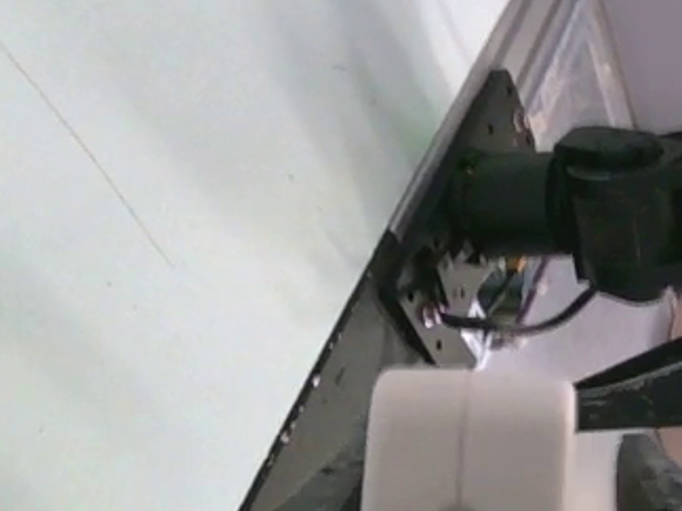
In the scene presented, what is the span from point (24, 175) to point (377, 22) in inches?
9.02

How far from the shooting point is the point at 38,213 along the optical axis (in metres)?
0.32

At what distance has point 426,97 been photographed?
0.52m

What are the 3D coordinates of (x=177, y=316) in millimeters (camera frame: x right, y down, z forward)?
(-60, 24, 364)

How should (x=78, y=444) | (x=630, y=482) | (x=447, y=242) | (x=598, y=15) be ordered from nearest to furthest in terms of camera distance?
(x=630, y=482) → (x=78, y=444) → (x=447, y=242) → (x=598, y=15)

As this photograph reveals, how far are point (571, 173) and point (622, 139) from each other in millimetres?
32

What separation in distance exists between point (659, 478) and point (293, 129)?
1.083 feet

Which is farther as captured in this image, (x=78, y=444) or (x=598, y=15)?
(x=598, y=15)

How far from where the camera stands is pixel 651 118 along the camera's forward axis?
0.81 m

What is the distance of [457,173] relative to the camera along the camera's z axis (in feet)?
1.71

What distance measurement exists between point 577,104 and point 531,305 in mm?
190

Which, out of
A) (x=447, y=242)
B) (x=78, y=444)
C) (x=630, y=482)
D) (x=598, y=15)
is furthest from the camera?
(x=598, y=15)

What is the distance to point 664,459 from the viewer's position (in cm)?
11.9

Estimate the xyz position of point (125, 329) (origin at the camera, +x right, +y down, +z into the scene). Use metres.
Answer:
(-0.075, 0.027, 0.342)

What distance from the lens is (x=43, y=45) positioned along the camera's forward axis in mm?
322

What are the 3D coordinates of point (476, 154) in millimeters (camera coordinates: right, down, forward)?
(81, -59, 531)

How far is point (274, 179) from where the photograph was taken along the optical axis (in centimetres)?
41.3

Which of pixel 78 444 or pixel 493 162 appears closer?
pixel 78 444

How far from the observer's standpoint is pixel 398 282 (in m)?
0.47

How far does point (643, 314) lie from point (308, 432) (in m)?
0.52

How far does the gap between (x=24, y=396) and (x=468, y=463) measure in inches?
9.88

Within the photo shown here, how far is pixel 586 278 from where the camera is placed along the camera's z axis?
1.580 ft
